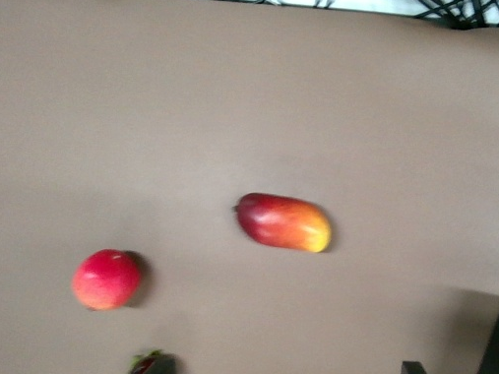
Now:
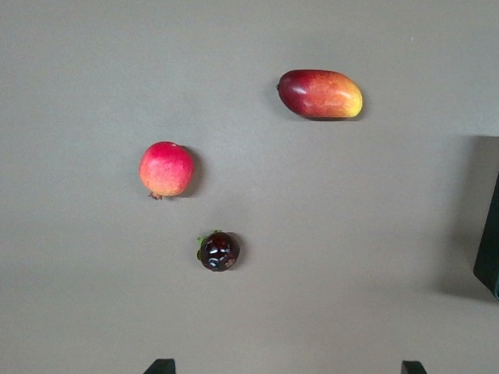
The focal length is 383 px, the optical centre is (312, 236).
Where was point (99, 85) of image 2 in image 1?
[62, 177]
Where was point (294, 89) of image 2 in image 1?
[253, 216]
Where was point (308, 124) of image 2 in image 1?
[269, 250]
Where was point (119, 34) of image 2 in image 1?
[89, 130]
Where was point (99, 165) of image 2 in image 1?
[49, 259]
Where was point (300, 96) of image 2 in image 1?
[258, 225]
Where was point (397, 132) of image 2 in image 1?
[370, 271]
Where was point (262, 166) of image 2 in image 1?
[214, 287]
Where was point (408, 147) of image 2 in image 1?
[382, 290]
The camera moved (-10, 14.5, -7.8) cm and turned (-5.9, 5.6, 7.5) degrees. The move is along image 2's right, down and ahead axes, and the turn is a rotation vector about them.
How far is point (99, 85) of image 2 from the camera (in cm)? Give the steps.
In image 1: (62, 177)
Lens distortion: small
Corrected for the turn = (62, 177) rotated by (5.9, -5.6, -7.5) degrees = (-9, 169)
Parallax in x = -9 - 99 = -108 px
Pixels from centre = -9 - 312 = -321 px
Depth = (focal length · move right - pixels from centre · move ahead) / parallax = (383 · (-10) - (-321) · (-7.8)) / (-108) = (-3830 - 2503.8) / (-108) = -6333.8 / (-108) = 58.6 cm
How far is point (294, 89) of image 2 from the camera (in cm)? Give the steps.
In image 1: (253, 216)
Lens distortion: small
Corrected for the turn = (253, 216) rotated by (5.9, -5.6, -7.5) degrees = (208, 186)
Parallax in y = 186 - 89 = 97 px
Pixels from centre = 186 - 236 = -50 px
Depth = (focal length · move down - pixels from centre · move ahead) / parallax = (383 · 14.5 - (-50) · (-7.8)) / 97 = (5553.5 - 390) / 97 = 5163.5 / 97 = 53.2 cm
